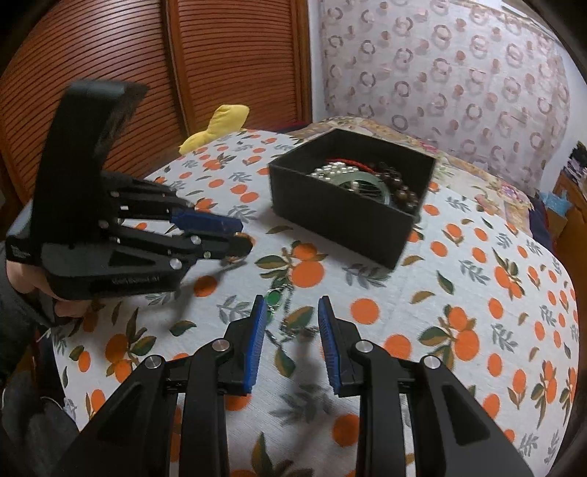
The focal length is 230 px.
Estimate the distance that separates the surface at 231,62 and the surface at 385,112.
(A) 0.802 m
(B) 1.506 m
B
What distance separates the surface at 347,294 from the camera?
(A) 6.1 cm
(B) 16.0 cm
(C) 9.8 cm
B
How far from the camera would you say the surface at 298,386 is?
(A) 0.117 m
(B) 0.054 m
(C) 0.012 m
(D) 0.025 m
A
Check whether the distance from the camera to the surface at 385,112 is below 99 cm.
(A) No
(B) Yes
A
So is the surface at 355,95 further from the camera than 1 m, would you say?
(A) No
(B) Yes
B
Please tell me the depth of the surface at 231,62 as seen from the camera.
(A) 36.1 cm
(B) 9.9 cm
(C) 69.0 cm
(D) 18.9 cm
C
